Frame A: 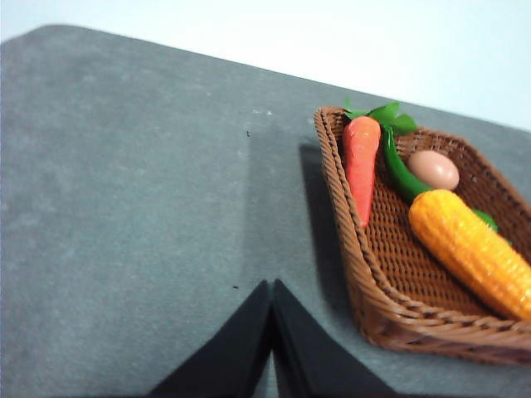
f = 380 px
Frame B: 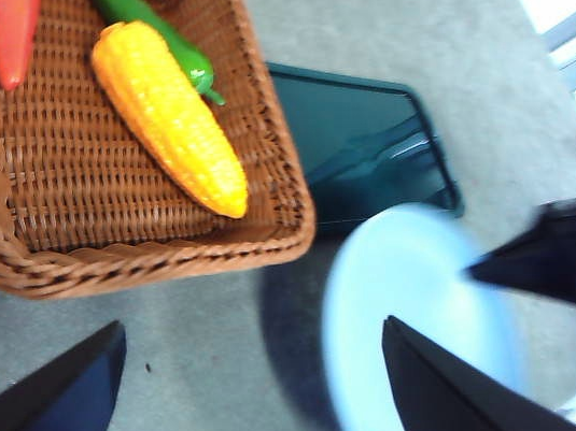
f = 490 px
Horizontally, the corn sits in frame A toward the right.
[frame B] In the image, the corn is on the left.
